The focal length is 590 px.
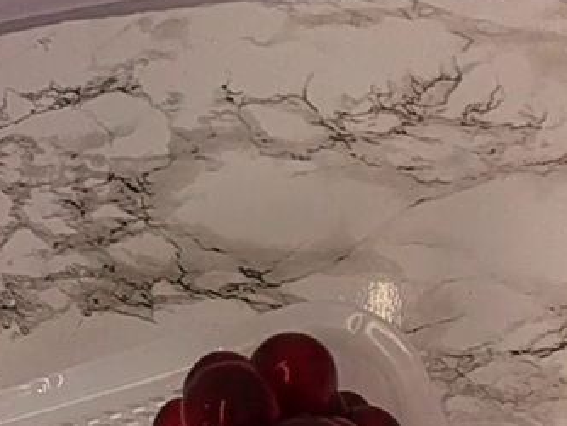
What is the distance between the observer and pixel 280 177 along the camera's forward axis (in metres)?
0.334

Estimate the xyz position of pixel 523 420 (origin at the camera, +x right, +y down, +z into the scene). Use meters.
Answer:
(0.120, 0.100, 0.260)

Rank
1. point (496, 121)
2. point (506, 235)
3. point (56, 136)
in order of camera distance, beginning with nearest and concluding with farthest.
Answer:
point (506, 235)
point (496, 121)
point (56, 136)

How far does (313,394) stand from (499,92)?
25.3cm

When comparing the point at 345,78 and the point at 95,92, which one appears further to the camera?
the point at 95,92

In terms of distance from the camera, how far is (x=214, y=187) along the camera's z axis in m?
0.341

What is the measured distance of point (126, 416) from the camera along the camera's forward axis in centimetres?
22.2

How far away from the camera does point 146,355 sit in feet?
0.663

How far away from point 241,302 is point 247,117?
11.4 cm

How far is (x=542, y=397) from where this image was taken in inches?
10.31

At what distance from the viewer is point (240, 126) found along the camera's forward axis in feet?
1.158

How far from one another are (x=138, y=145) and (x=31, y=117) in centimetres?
9.9

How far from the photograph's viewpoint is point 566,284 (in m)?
0.280

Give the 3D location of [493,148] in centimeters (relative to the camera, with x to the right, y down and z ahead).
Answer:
(11.8, -3.6, 31.4)

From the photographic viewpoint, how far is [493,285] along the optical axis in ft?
0.943

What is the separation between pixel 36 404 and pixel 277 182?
18.3cm

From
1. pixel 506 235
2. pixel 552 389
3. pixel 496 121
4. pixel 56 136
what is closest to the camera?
pixel 552 389

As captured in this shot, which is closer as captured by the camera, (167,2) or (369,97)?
(369,97)

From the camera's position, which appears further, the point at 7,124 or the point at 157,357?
the point at 7,124

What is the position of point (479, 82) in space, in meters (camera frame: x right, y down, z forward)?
(0.117, -0.077, 0.330)

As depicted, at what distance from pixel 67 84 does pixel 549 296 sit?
345 millimetres

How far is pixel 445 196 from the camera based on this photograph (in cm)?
31.0

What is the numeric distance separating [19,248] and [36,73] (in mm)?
142
